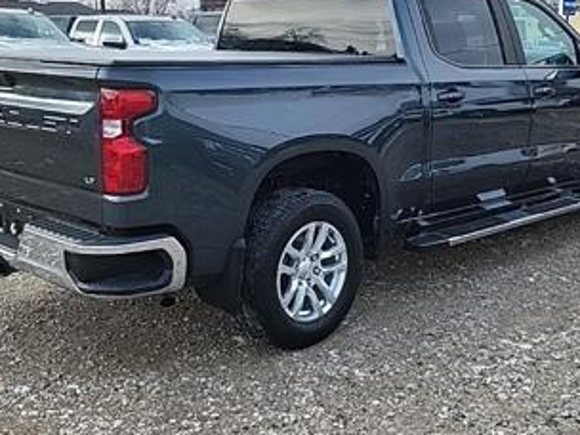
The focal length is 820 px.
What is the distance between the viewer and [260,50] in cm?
497

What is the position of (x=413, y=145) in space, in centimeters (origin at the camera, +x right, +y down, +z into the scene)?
(66, -39, 436)

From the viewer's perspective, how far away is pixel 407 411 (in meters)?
3.41

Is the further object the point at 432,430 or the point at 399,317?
the point at 399,317

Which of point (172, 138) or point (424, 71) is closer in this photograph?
point (172, 138)

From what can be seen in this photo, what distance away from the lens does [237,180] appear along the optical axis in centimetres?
357

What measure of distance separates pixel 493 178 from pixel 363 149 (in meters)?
1.23

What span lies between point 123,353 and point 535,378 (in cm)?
190

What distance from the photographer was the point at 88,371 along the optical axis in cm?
381

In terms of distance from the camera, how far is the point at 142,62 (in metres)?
3.28

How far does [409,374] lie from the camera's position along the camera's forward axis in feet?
12.2

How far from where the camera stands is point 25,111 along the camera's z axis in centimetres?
363

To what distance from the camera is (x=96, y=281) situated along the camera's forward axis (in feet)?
11.1

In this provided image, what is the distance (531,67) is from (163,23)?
410 inches

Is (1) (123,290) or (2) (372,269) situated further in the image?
(2) (372,269)

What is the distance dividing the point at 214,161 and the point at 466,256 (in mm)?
2557

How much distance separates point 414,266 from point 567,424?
2.11 metres

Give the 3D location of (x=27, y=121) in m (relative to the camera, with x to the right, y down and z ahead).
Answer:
(-1.16, -0.43, 3.63)

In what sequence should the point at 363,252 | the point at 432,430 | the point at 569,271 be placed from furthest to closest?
the point at 569,271, the point at 363,252, the point at 432,430

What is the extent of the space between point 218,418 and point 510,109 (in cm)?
272

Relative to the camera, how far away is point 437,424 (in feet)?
10.8

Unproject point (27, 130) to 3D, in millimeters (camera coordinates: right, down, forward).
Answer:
(-1162, -389, 3638)

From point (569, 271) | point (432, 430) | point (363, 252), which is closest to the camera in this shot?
point (432, 430)
